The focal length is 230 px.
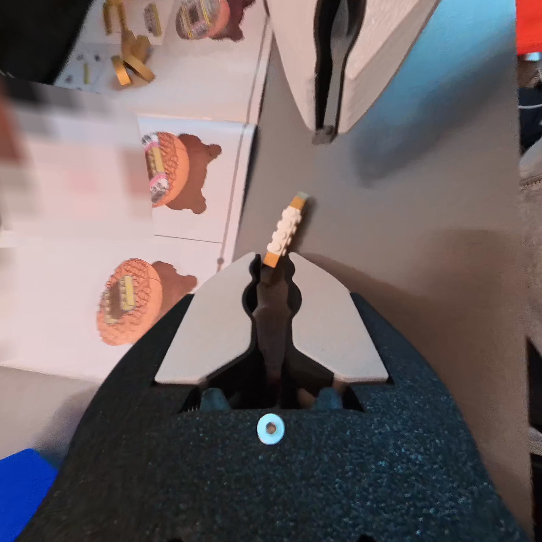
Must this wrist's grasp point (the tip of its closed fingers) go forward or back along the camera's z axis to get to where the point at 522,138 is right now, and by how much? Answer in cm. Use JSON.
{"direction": "forward", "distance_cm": 8.5}

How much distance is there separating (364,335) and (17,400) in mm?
207

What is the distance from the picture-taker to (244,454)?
0.150 feet

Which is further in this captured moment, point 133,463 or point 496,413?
point 496,413

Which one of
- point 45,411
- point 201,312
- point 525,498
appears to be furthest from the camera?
point 45,411

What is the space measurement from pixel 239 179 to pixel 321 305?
0.377 feet

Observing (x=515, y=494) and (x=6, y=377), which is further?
(x=6, y=377)

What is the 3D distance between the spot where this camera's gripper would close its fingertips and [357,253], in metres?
0.057

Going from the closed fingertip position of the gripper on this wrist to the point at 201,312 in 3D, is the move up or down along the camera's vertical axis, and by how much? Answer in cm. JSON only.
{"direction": "down", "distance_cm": 2.5}

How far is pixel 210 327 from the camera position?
8.0 centimetres

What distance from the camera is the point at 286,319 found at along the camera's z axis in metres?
0.143

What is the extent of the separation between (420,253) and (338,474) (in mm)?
142

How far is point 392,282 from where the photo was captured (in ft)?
0.471

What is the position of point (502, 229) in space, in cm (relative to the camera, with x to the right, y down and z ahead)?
(14.9, -2.6, 14.6)

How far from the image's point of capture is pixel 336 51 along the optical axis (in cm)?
18.4

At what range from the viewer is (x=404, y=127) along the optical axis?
16.6cm

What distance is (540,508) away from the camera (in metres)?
0.132

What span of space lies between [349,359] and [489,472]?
0.434ft

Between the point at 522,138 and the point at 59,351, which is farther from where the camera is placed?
the point at 522,138

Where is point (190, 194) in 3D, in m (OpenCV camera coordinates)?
(-0.058, -0.054, 0.162)

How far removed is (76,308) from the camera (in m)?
0.152

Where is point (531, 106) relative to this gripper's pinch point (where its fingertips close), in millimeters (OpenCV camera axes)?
(266, -160, 89)

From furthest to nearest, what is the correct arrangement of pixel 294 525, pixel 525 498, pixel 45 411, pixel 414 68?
pixel 414 68
pixel 45 411
pixel 525 498
pixel 294 525

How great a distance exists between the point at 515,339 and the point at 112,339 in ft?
0.800

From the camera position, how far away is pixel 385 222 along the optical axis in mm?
152

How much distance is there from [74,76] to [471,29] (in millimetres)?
329

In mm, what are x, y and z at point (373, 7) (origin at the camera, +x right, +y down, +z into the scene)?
(32, -83, 72)
